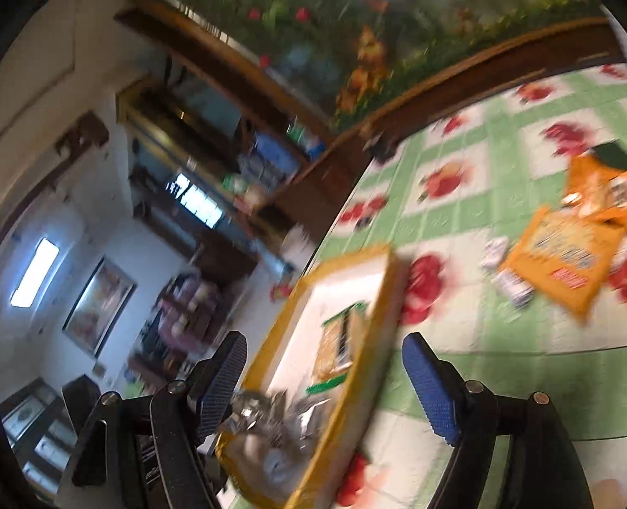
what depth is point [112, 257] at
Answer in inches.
155
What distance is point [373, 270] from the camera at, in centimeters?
31
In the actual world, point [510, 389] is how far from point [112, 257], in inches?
221
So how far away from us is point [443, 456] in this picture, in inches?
5
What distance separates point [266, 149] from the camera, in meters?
1.59
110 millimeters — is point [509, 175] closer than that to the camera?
no
